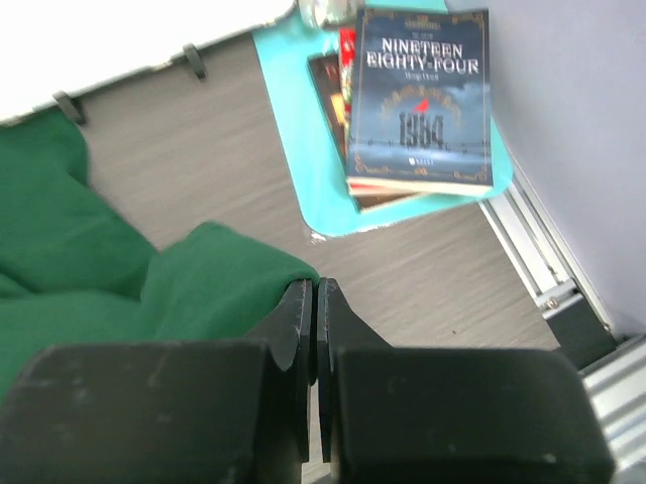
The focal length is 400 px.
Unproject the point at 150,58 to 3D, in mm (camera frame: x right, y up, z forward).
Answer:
(-192, 202, 433)

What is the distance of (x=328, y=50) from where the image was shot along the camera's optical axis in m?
0.48

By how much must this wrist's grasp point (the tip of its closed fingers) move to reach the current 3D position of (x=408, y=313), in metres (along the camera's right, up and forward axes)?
(0.090, -0.057, 0.263)

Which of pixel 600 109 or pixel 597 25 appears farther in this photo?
pixel 600 109

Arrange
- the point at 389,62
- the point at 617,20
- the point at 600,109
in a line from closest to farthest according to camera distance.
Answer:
the point at 617,20
the point at 600,109
the point at 389,62

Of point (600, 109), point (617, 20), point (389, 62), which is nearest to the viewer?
point (617, 20)

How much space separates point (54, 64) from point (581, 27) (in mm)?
518

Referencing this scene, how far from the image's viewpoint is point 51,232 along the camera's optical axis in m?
0.40

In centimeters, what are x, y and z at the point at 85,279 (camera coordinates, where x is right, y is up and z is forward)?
(-23.8, -3.8, 39.0)

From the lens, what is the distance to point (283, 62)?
1.552 feet

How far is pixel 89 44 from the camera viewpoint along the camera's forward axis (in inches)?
16.24

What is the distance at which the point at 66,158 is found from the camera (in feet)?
1.40

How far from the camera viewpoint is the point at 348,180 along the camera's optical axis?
0.40 metres

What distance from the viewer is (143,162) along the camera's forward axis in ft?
1.43

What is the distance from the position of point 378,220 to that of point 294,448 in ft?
1.23

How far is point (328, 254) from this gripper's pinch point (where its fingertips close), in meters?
0.27

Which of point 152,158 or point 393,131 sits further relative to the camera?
point 152,158

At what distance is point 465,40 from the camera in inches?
16.95

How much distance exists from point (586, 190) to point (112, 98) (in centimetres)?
53.8

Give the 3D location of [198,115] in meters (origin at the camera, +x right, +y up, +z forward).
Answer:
(-0.146, 0.146, 0.454)

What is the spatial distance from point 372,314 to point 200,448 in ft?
1.28

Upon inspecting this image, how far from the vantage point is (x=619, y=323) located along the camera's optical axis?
44.2 cm

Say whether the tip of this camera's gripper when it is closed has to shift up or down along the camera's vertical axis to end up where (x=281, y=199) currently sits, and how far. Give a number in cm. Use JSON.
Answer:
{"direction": "up", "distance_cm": 6.5}

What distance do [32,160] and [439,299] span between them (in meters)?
0.46

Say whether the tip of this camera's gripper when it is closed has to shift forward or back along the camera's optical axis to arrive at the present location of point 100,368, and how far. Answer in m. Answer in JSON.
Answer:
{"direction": "back", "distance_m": 0.115}

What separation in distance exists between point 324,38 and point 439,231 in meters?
0.27
